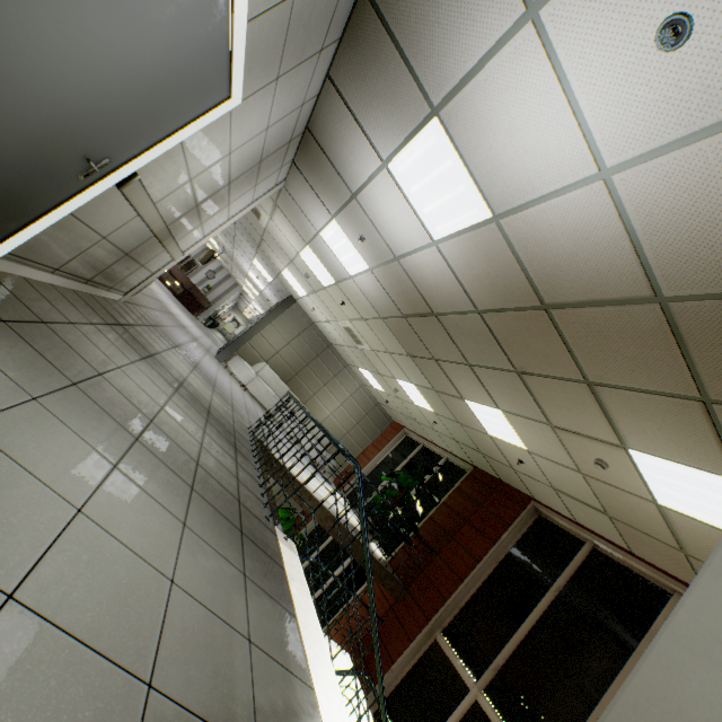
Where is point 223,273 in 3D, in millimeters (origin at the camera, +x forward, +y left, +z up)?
(22734, 8632, 5506)

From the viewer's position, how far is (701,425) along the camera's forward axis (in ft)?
10.1

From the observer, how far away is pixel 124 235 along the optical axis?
143 inches

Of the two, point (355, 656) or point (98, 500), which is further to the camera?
point (355, 656)

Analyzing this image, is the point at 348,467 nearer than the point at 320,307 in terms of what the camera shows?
No

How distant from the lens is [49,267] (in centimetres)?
313

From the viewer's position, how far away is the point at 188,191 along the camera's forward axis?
3783 millimetres

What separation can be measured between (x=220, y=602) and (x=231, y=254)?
55.0 ft

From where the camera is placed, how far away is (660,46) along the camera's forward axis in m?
1.66

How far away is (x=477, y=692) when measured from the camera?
5.84m

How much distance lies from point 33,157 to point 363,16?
8.38ft

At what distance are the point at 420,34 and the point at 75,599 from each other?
3.65 meters

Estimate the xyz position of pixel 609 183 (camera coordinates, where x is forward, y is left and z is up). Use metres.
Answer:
(2.32, -1.60, 1.14)

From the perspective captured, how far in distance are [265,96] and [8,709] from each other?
3.87 metres

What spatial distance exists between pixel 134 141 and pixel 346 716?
3.70 metres

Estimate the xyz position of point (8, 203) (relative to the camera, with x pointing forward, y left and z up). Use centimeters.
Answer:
(208, 204, 91)

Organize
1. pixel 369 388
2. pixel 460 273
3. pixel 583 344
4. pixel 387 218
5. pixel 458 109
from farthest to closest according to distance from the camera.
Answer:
pixel 369 388
pixel 387 218
pixel 460 273
pixel 583 344
pixel 458 109

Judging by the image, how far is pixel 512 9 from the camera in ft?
6.76

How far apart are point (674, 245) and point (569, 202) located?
707mm

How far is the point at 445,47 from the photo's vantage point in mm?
2508

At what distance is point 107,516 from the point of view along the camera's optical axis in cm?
157

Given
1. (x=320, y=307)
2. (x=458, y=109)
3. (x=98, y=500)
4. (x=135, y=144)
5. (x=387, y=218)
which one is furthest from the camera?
(x=320, y=307)

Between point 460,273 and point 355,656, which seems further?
point 355,656
